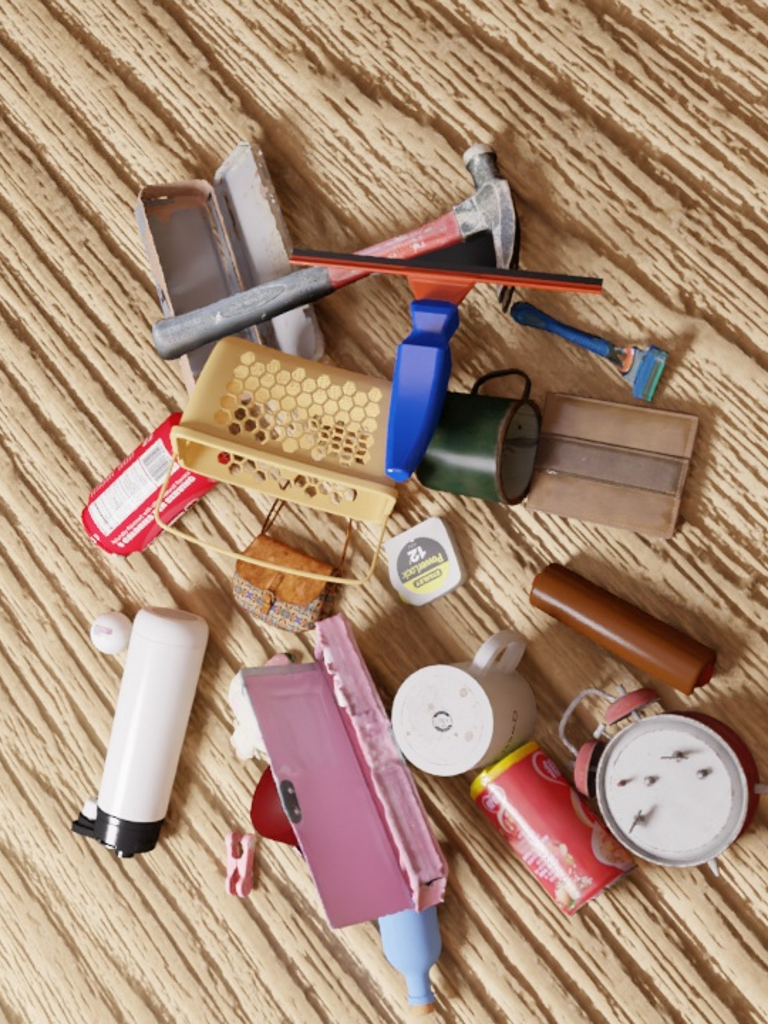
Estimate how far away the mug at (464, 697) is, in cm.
102.4
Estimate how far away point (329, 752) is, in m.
0.995
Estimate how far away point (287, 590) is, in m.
1.121
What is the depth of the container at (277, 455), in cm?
106.7
